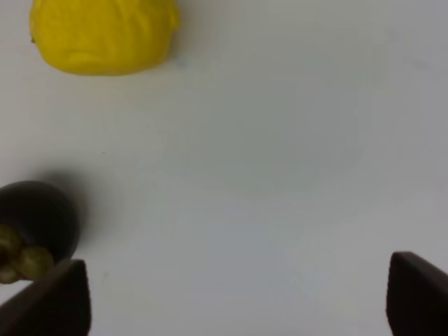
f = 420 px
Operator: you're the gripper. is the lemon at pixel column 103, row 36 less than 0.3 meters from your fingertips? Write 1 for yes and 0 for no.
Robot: 1
